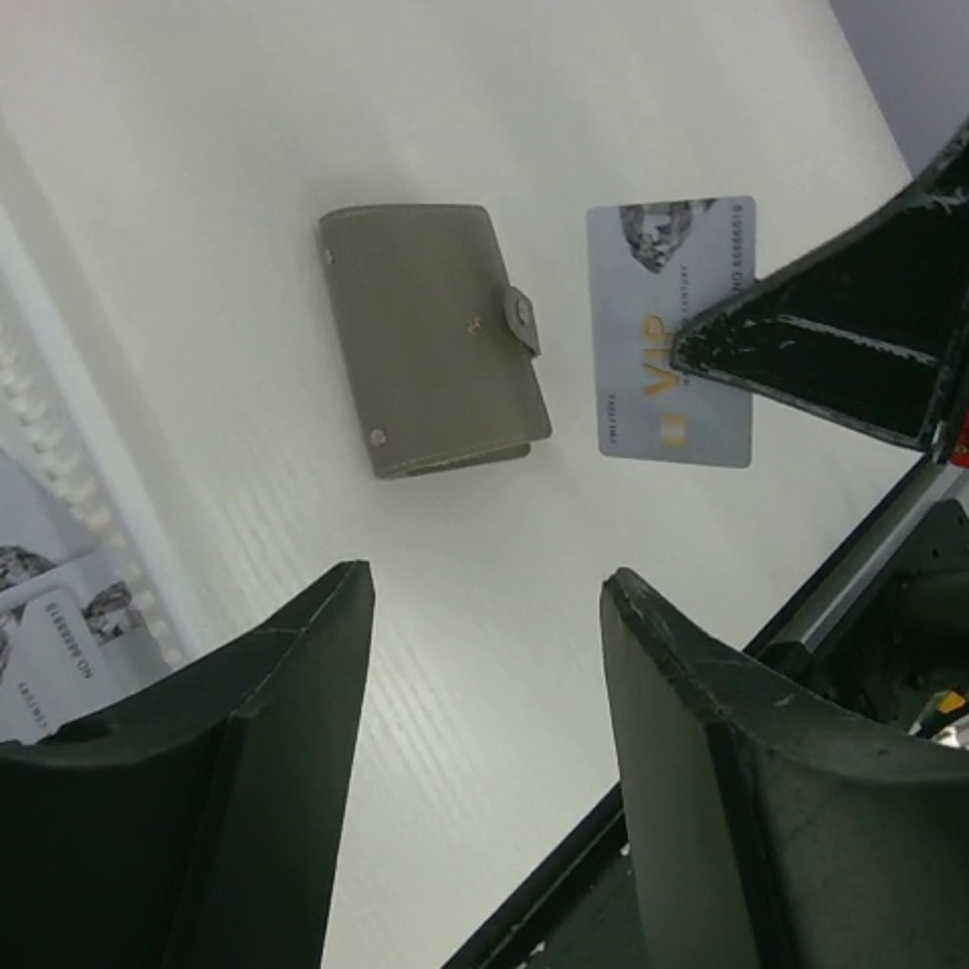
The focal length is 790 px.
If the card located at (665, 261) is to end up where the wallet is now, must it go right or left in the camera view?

Left

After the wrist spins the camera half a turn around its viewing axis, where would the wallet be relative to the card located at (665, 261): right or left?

Right

